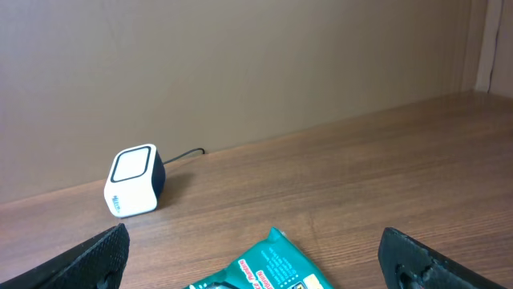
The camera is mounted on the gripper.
forward gap from the fingertips along the gripper's axis to the package: 12.0 centimeters
lateral correction for the package: right
